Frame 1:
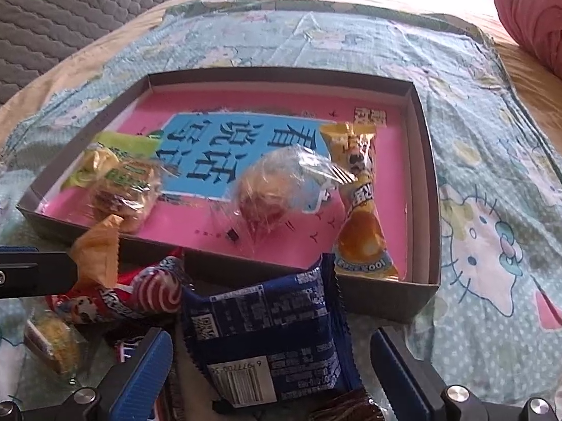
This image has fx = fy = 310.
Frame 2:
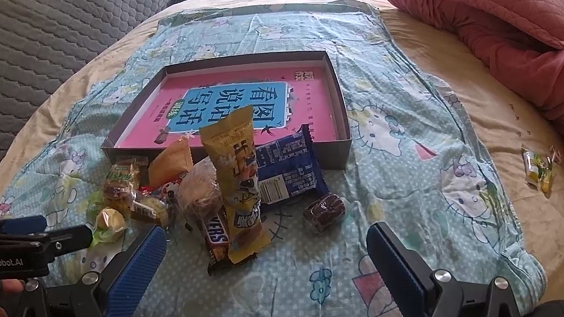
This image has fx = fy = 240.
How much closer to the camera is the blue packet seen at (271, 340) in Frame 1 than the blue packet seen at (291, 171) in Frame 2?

3.3 inches

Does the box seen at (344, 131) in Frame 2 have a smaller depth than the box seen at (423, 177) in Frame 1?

No

